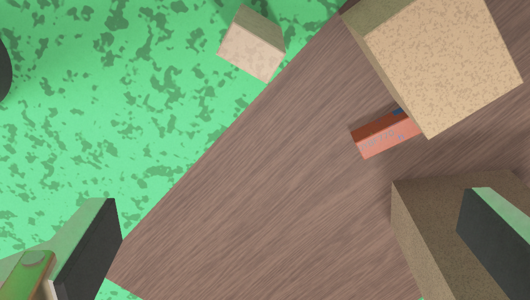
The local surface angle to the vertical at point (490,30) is 90°.
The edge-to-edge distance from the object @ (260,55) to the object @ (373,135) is 100 mm.
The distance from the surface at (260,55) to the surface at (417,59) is 92 mm.
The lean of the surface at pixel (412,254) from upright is 0°.
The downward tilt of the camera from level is 63°.
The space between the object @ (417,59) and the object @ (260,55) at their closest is 44 mm.
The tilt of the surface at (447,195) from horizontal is 90°.
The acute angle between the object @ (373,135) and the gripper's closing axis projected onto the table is 30°.
